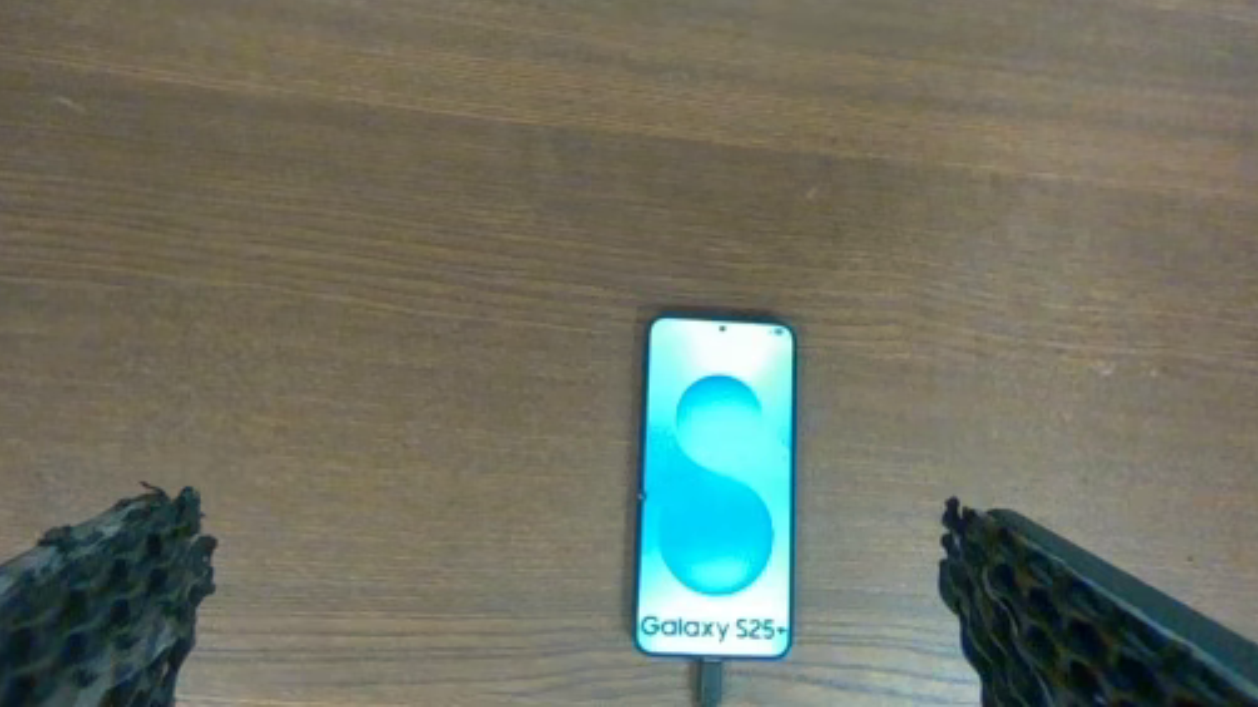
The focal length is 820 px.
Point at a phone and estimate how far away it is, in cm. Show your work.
Position in the image: (717, 530)
Opposite edges: (711, 654), (724, 319)
Span in pixels = sqrt((724 - 711)^2 + (654 - 319)^2) = 335 px
True span: about 15.7 cm
Depth = focal length * true span / span in pixels = 820 * 15.7 / 335 = 38.4 cm
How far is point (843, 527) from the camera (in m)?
0.403
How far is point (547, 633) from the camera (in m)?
0.379
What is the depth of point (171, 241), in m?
0.393
